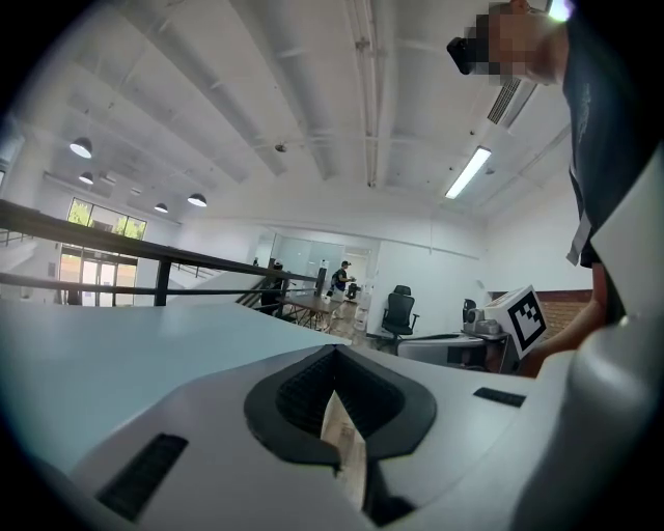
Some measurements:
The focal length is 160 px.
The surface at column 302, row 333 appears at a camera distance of 0.770 meters.
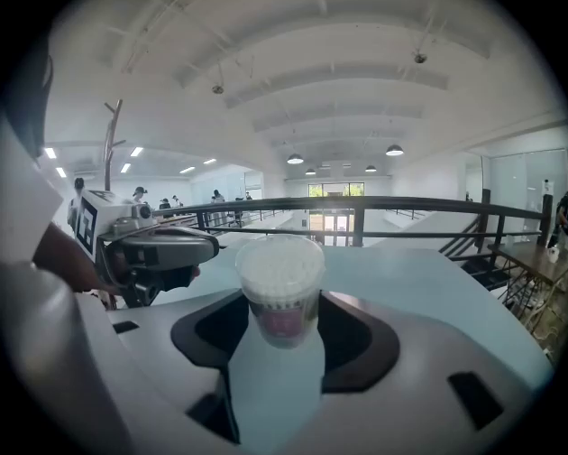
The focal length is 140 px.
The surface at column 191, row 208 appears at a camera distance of 1.245 meters.
